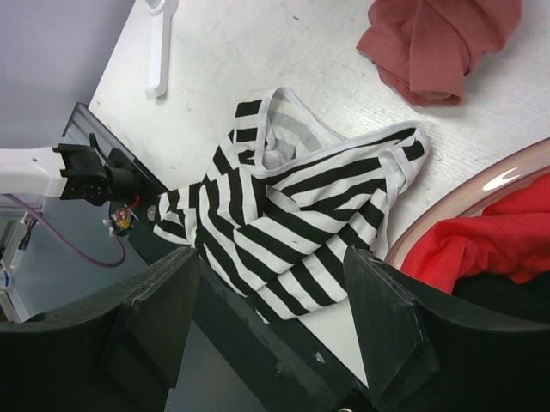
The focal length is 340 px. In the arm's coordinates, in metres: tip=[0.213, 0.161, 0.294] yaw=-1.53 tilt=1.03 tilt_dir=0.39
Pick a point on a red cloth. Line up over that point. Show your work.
Red cloth: at (423, 43)
Going straight down, the gripper lands at: (391, 235)
Offset right in the picture ≈ 0.048 m
Offset up in the picture ≈ 0.198 m
Picture right, in the arm's axes = (cos(yaw), sin(yaw)) = (cos(-1.53), sin(-1.53)) = (0.041, -0.999)
Picture up, in the arm's axes = (-sin(yaw), cos(yaw)) = (0.999, 0.041)
Move = offset right × picture right + offset up × picture up = 0.048 × (0.041, -0.999) + 0.198 × (0.999, 0.041) = (0.200, -0.040) m
New position = tip + move = (0.213, 0.161) + (0.200, -0.040) = (0.413, 0.121) m
Length of the move = √(0.200² + (-0.040)²) = 0.204 m
Lined up before the move (within 0.02 m)? 0.204 ≥ 0.02, so no
